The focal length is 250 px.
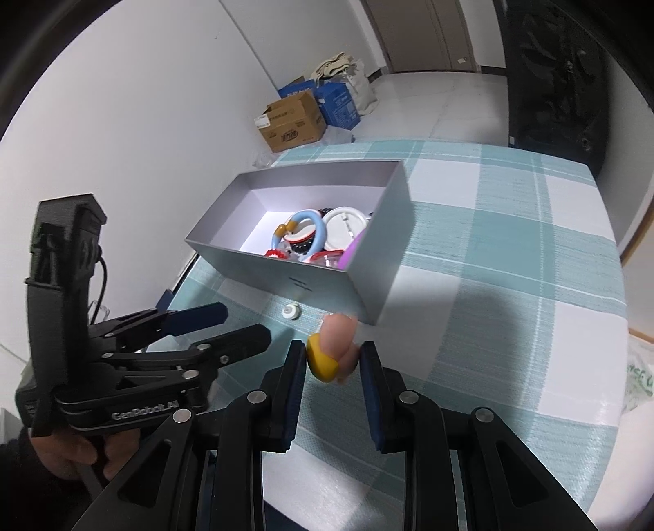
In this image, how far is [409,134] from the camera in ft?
3.37

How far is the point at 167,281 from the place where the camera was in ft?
3.02

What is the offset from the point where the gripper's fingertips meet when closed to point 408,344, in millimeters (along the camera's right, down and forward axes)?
(45, 2, 20)

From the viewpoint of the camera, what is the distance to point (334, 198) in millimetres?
216

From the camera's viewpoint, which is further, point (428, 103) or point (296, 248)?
point (428, 103)

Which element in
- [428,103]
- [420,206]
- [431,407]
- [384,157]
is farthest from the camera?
[428,103]

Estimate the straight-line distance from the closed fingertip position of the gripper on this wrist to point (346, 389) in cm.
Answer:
3.6

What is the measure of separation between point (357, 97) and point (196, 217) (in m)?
1.12

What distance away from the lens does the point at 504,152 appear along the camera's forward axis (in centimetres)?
20.4

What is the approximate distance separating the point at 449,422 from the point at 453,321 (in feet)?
0.29

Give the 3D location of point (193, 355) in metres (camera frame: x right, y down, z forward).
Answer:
(-0.072, 0.037, 0.110)

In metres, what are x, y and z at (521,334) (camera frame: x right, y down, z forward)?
(0.115, 0.031, 0.121)

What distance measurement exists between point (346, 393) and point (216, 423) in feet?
0.31

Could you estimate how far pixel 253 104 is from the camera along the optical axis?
96.9 cm

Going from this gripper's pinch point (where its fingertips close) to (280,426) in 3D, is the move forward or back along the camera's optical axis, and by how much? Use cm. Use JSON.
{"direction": "back", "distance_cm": 6.1}

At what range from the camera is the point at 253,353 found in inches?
5.72

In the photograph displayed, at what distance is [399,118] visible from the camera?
114.8 centimetres

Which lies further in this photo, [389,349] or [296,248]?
[296,248]

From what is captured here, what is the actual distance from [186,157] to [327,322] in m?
1.08

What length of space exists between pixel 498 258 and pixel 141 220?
3.554 feet

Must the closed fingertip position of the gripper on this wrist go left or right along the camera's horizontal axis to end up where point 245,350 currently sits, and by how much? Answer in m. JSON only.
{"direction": "left", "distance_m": 0.053}

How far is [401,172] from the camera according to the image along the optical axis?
0.15 metres

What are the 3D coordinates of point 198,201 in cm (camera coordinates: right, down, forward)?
(-59.0, -35.7, 94.1)

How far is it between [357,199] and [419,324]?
11.6 cm

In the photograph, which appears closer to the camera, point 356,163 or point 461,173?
point 356,163

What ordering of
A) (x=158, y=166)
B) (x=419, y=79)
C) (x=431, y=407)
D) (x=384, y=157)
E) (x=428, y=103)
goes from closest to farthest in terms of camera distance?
(x=431, y=407), (x=384, y=157), (x=158, y=166), (x=428, y=103), (x=419, y=79)

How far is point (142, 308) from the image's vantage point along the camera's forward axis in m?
0.84
